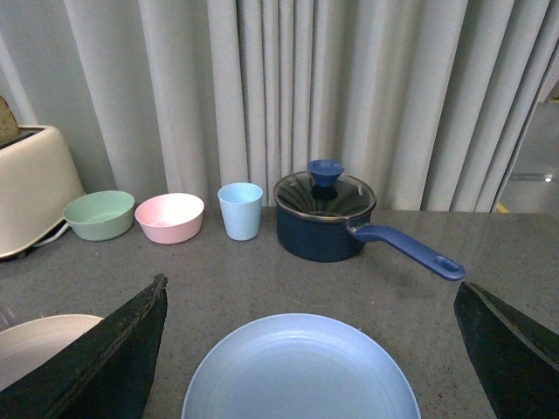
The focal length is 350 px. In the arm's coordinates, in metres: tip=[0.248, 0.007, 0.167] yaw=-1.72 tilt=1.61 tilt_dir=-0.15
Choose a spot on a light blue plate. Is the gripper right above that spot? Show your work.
Light blue plate: pixel (300, 371)
Spot straight below the gripper: below the picture
Gap right in the picture ≈ 0.007 m
Gap up in the picture ≈ 0.175 m
Picture right, in the arm's axes = (cos(yaw), sin(yaw)) = (cos(-1.72), sin(-1.72)) = (-0.149, -0.989)
Picture up, in the arm's axes = (-sin(yaw), cos(yaw)) = (0.989, -0.149)
Move = gap right · picture right + gap up · picture up = 0.007 · (-0.149, -0.989) + 0.175 · (0.989, -0.149) = (0.172, -0.033) m
Goal = tip + move = (0.248, 0.007) + (0.172, -0.033) = (0.420, -0.026) m
Distance to move = √(0.172² + (-0.033)²) = 0.175 m
Lined up (within 0.02 m)? 0.175 ≥ 0.02, so no
